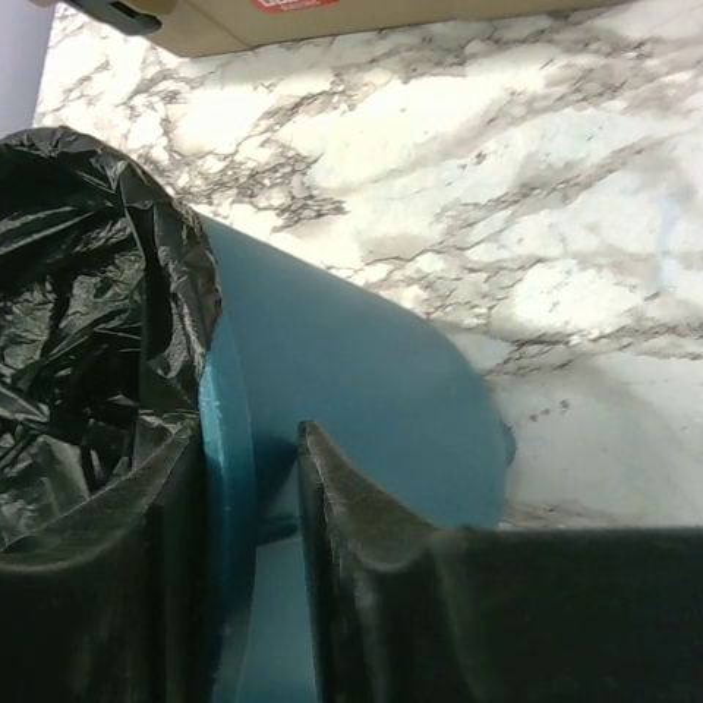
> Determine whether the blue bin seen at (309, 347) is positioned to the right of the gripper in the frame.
yes
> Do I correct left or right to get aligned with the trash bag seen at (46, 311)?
left
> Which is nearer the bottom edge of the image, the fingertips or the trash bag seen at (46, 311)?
the fingertips
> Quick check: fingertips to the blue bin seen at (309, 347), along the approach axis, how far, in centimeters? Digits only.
3.1
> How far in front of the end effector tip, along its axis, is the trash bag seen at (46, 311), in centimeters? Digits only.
9.7
